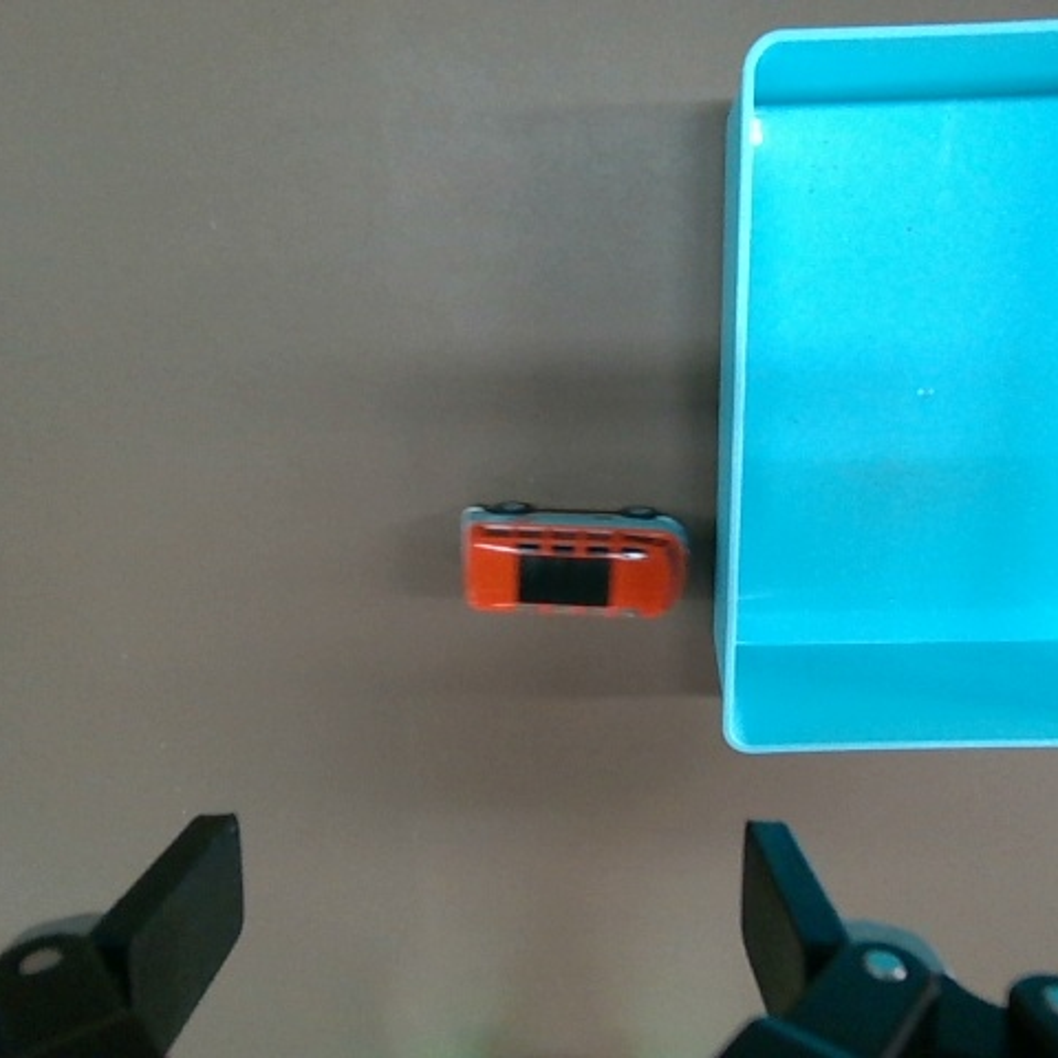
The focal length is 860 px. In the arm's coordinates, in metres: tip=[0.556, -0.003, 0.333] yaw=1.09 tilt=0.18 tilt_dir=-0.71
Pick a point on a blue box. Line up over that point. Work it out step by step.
Blue box: at (988, 483)
Going straight down, the gripper lands at: (555, 467)
Gap right in the image: about 0.244 m
Gap up in the image: about -0.009 m
Image right, in the arm's axes = (cos(yaw), sin(yaw)) = (cos(1.09), sin(1.09)) = (0.462, 0.887)
Image up, in the arm's axes = (-sin(yaw), cos(yaw)) = (-0.887, 0.462)
Move = gap right * image right + gap up * image up = 0.244 * (0.462, 0.887) + (-0.009) * (-0.887, 0.462) = (0.121, 0.212) m
Goal = tip + move = (0.556, -0.003) + (0.121, 0.212) = (0.677, 0.209) m
Distance to move = sqrt(0.121^2 + 0.212^2) = 0.244 m
Lined up to begin with (within 0.02 m)? 0.244 >= 0.02, so no
